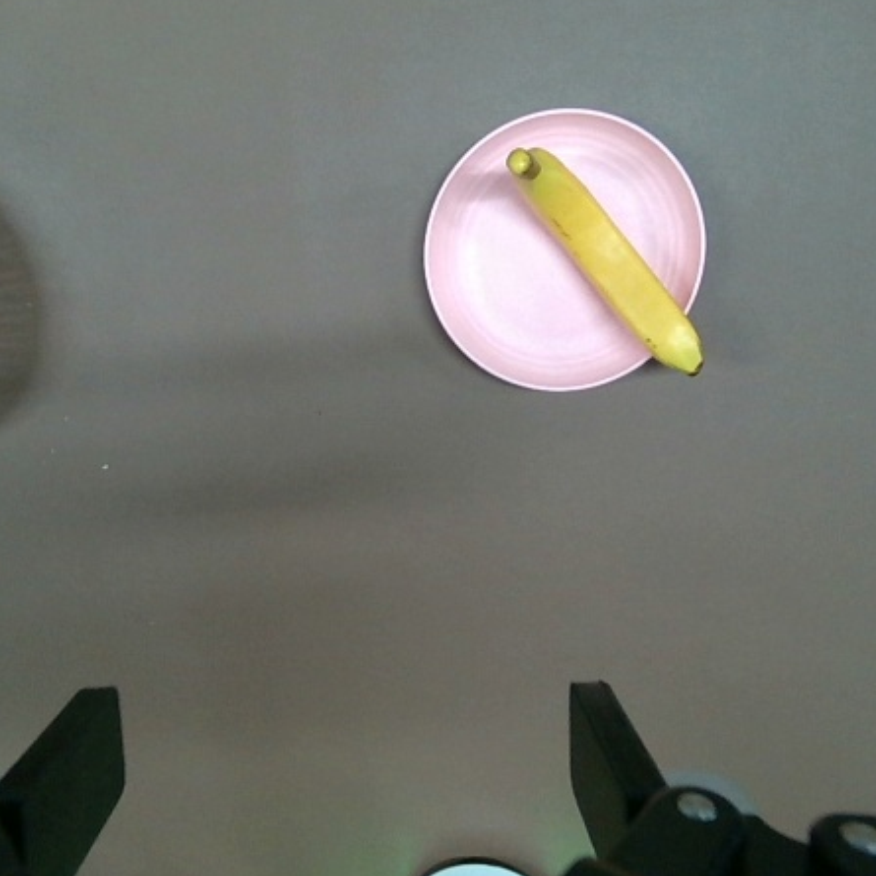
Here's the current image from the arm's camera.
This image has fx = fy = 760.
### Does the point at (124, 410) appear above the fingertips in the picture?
Yes.

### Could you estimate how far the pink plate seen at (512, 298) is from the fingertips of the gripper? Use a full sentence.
Right now, the pink plate seen at (512, 298) is 43.8 cm from the gripper tips.

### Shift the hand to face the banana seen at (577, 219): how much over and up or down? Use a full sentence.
Lining up the fingers on the banana seen at (577, 219) means moving them 13.3 cm to the right and 15.1 cm up.

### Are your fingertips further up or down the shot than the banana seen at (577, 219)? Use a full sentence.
In the shot, the fingertips appear further down.

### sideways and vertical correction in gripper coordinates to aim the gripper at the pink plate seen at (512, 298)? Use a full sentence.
In the tool frame, pointing the fingers straight at the pink plate seen at (512, 298) calls for a shift of 10.1 cm to the right and 10.2 cm up.

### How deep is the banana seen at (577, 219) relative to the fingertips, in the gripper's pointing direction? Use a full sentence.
For the fingertips to be even with the banana seen at (577, 219), the arm must advance 35.5 cm.

